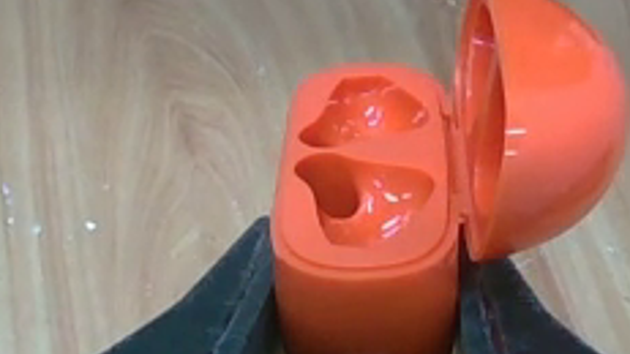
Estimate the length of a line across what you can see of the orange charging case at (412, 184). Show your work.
Real span: about 4.7 cm
Edge pixels: (284, 329), (566, 11)
Span in the image = sqrt((566 - 284)^2 + (329 - 11)^2) = 425 px
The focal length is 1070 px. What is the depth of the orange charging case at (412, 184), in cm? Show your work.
Depth = focal length * real span / span in the image = 1070 * 4.7 / 425 = 11.8 cm
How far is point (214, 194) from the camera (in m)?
0.316
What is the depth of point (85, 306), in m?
0.287
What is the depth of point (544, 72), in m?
0.112
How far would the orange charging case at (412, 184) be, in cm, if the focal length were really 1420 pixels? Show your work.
Depth = focal length * real span / span in the image = 1420 * 4.7 / 425 = 15.7 cm
